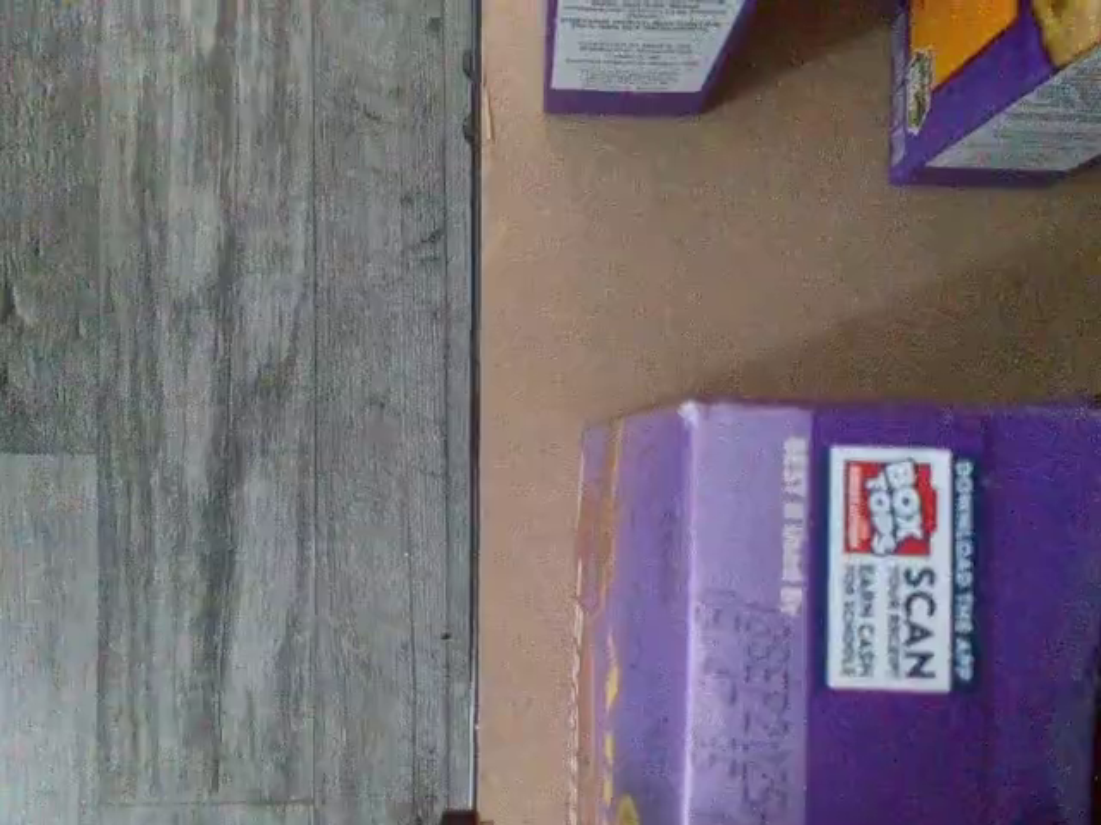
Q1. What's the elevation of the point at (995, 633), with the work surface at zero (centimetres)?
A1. 20

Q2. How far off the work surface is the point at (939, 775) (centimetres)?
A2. 20

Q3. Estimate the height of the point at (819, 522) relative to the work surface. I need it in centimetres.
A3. 20

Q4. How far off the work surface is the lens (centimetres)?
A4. 31

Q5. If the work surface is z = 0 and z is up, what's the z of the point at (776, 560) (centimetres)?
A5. 20

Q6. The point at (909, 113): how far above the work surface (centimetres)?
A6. 2

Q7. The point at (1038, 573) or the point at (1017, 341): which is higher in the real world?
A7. point at (1038, 573)

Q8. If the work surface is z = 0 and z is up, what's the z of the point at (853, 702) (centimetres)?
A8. 20

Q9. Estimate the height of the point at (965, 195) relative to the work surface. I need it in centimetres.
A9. 0

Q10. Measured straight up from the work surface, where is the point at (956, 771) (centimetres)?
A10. 20

